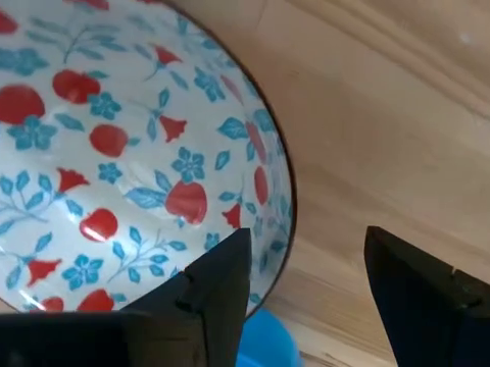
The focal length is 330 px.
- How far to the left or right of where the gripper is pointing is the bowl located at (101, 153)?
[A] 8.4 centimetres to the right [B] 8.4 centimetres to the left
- [B] 8.4 centimetres to the left
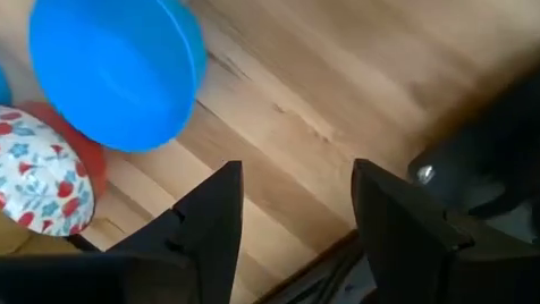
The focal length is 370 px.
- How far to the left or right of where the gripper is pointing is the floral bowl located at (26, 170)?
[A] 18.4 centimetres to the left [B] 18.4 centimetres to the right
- [A] 18.4 centimetres to the left
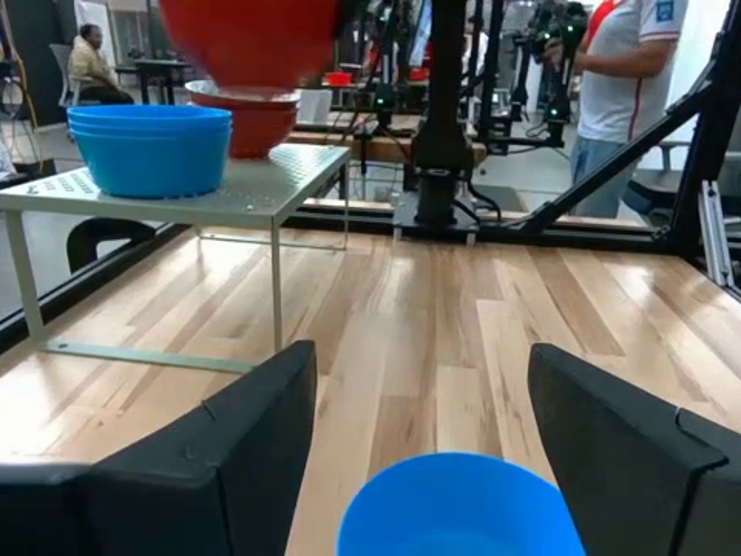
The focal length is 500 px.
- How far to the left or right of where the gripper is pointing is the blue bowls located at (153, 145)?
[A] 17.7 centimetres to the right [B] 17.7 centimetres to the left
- [B] 17.7 centimetres to the left
